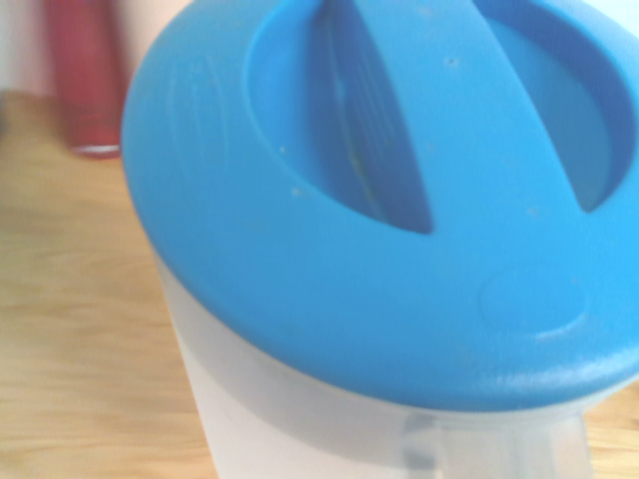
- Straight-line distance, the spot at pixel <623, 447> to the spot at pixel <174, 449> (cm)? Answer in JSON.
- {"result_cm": 35.8}
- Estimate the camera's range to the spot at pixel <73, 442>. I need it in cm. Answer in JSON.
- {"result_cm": 40.6}
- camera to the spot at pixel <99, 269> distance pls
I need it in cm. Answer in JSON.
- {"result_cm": 49.2}
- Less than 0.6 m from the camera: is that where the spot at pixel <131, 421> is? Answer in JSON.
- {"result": true}
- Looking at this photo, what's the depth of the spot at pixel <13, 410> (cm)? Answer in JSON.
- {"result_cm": 41.1}
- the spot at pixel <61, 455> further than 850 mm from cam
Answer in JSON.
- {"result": false}
